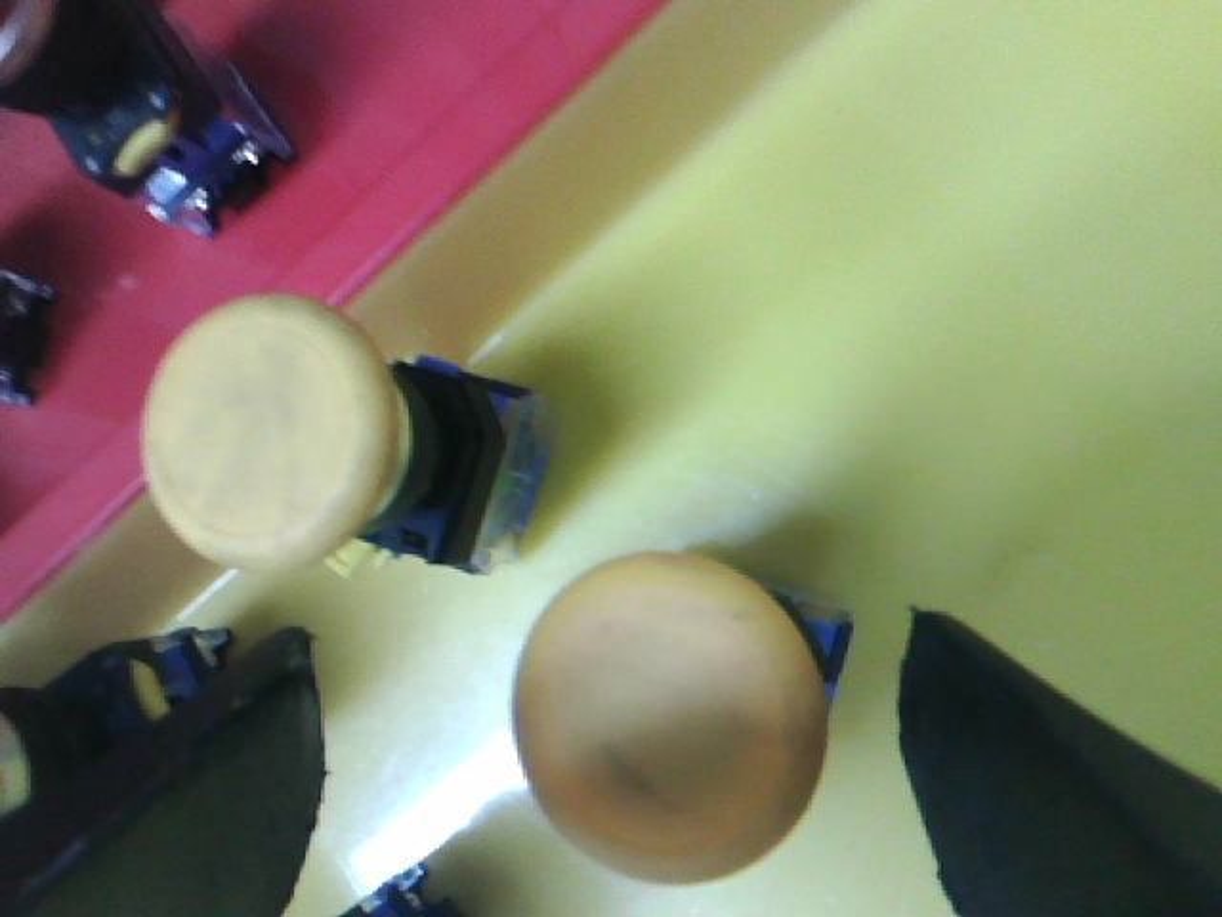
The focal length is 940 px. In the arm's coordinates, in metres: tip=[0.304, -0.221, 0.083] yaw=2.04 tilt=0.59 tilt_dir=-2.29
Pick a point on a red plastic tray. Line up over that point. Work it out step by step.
Red plastic tray: at (401, 96)
Spot straight below the gripper: (629, 694)
Offset right in the image ≈ -0.065 m
Offset up in the image ≈ 0.127 m
Image right, in the arm's axes = (cos(yaw), sin(yaw)) = (cos(2.04), sin(2.04)) = (-0.452, 0.892)
Image up, in the arm's axes = (-sin(yaw), cos(yaw)) = (-0.892, -0.452)
Move = offset right * image right + offset up * image up = -0.065 * (-0.452, 0.892) + 0.127 * (-0.892, -0.452) = (-0.084, -0.115) m
Target = tip + move = (0.304, -0.221) + (-0.084, -0.115) = (0.220, -0.336) m
Distance to move = sqrt((-0.084)^2 + (-0.115)^2) = 0.142 m
Lined up before moving (within 0.02 m)? 0.142 >= 0.02, so no
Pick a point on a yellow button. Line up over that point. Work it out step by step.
Yellow button: at (277, 440)
Spot straight below the gripper: (629, 694)
Offset right in the image ≈ -0.046 m
Offset up in the image ≈ 0.033 m
Image right, in the arm's axes = (cos(yaw), sin(yaw)) = (cos(2.04), sin(2.04)) = (-0.452, 0.892)
Image up, in the arm's axes = (-sin(yaw), cos(yaw)) = (-0.892, -0.452)
Move = offset right * image right + offset up * image up = -0.046 * (-0.452, 0.892) + 0.033 * (-0.892, -0.452) = (-0.009, -0.056) m
Target = tip + move = (0.304, -0.221) + (-0.009, -0.056) = (0.295, -0.277) m
Distance to move = sqrt((-0.009)^2 + (-0.056)^2) = 0.057 m
Lined up before moving (within 0.02 m)? 0.057 >= 0.02, so no
